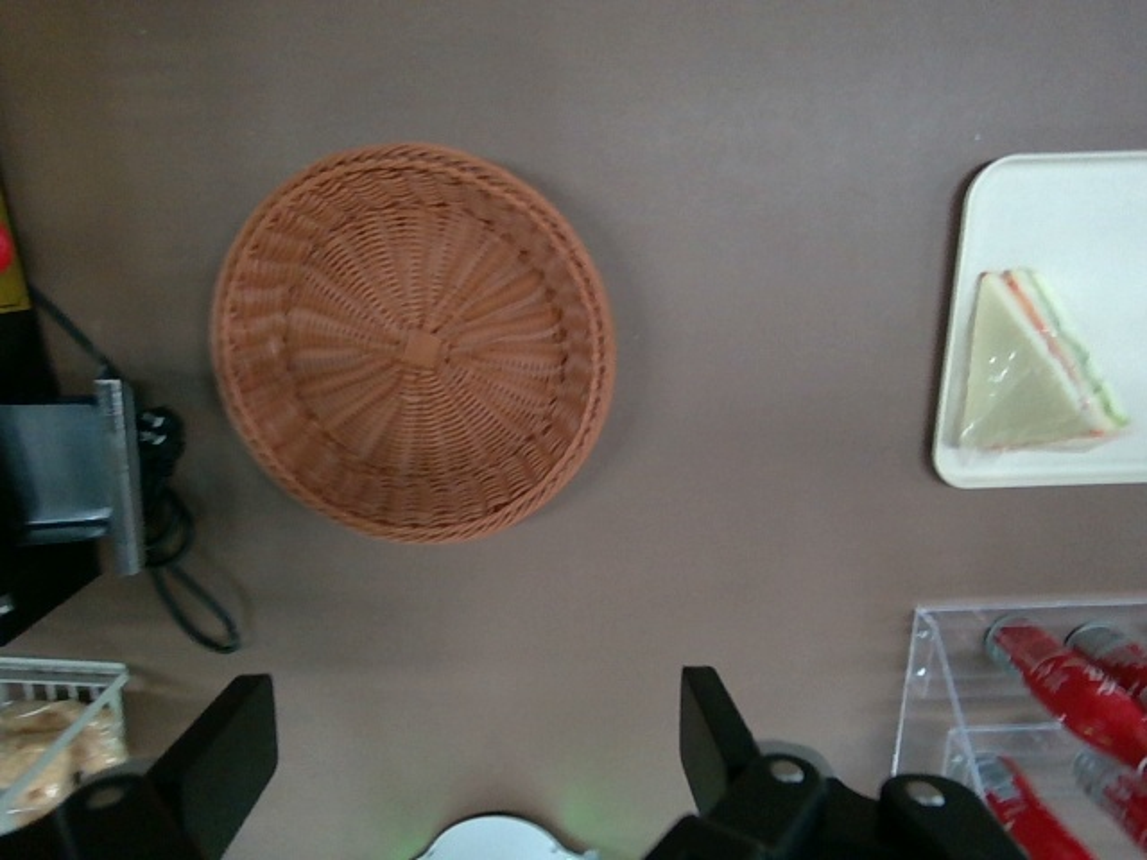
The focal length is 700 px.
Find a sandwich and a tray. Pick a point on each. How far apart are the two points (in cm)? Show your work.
Sandwich: at (1036, 366), depth ≈ 56.2 cm
Tray: at (1058, 215), depth ≈ 53.5 cm
Offset in the image plane ≈ 11.4 cm
Depth offset = 56.2 - 53.5 = 2.7 cm
Straight-line distance = √(offset in the image plane² + depth offset²) = √(11.4² + 2.7²) = 11.7 cm
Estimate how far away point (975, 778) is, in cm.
59.2
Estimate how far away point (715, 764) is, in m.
0.117
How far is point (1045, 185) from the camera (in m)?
0.528
